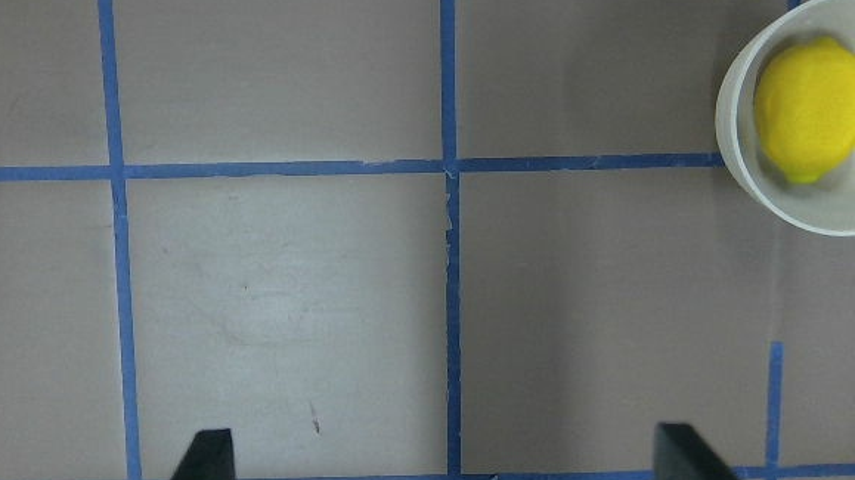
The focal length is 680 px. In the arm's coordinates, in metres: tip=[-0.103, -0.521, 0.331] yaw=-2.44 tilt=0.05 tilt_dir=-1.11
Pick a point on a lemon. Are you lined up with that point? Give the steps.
Lemon: pixel (804, 104)
Going straight down, the gripper lands at: (402, 243)
Offset right in the picture ~ 0.260 m
Offset up in the picture ~ 0.093 m
Picture right, in the arm's axes = (cos(yaw), sin(yaw)) = (cos(-2.44), sin(-2.44)) = (-0.764, -0.645)
Picture up, in the arm's axes = (-sin(yaw), cos(yaw)) = (0.645, -0.764)
Move = offset right * picture right + offset up * picture up = 0.260 * (-0.764, -0.645) + 0.093 * (0.645, -0.764) = (-0.139, -0.239) m
Goal = tip + move = (-0.103, -0.521) + (-0.139, -0.239) = (-0.242, -0.760) m
Length of the move = sqrt((-0.139)**2 + (-0.239)**2) = 0.276 m
Lined up (within 0.02 m)? 0.276 >= 0.02, so no
